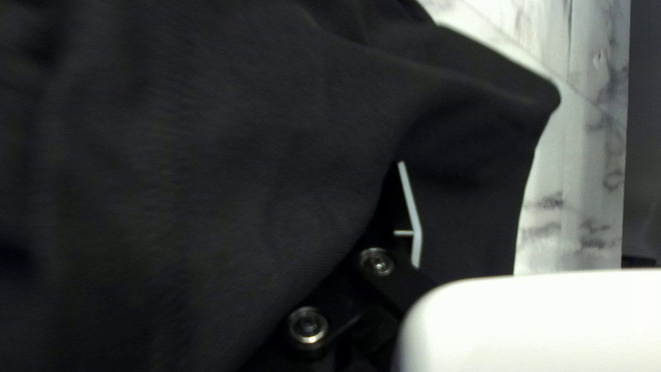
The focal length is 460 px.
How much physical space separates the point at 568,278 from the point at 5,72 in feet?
0.393

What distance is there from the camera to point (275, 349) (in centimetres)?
9.6

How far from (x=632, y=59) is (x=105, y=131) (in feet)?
1.869

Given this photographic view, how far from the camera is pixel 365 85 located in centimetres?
14.6

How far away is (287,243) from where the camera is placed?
120mm

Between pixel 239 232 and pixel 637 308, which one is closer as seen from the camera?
pixel 637 308

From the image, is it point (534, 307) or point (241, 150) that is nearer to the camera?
point (534, 307)

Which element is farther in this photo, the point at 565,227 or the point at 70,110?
the point at 565,227

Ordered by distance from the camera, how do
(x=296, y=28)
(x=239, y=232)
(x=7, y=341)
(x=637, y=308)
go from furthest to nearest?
(x=296, y=28), (x=239, y=232), (x=7, y=341), (x=637, y=308)

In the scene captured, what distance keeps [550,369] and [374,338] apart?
0.047 meters

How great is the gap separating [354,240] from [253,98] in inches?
1.89

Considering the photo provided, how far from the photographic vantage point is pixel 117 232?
0.104 m

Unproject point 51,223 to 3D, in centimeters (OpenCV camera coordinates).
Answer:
(-6.0, 0.8, 9.9)

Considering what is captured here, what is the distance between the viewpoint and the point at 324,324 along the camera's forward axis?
0.316ft

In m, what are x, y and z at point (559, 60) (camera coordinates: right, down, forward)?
(0.183, -0.100, 0.360)

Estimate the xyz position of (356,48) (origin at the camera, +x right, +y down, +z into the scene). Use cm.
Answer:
(0.9, -4.5, 14.8)

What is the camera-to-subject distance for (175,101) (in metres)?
0.115

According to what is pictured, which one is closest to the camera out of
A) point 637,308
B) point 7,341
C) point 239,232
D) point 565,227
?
point 637,308

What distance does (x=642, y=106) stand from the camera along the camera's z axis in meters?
0.491

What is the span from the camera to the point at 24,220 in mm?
97

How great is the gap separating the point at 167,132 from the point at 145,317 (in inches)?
1.71

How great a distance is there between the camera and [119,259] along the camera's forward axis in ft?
0.341

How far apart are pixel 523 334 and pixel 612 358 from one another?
1.2 cm
